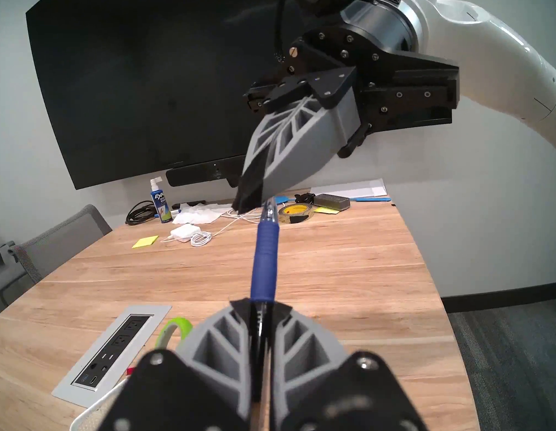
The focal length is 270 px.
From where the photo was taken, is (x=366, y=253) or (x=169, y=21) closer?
(x=366, y=253)

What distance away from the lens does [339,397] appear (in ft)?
0.203

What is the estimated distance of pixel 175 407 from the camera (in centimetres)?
5.6

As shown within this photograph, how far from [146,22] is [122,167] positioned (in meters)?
0.602

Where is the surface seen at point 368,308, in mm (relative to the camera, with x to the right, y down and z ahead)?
(154, 156, 439)

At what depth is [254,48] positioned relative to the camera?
88.4cm

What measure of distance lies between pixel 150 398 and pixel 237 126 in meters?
1.019

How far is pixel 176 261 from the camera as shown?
0.728 meters

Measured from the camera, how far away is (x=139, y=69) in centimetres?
96.2

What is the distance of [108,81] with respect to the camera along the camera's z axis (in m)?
0.994

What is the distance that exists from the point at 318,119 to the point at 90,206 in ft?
4.377

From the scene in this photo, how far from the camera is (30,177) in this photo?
1388 millimetres

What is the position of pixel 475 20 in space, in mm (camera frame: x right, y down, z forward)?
(182, -180, 204)

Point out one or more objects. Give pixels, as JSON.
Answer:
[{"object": "blue pen", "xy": [264, 260]}]

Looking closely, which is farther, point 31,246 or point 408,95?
point 31,246

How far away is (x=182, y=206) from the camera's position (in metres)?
1.245

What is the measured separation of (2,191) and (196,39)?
1.788 metres

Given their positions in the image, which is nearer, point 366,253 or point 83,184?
point 366,253
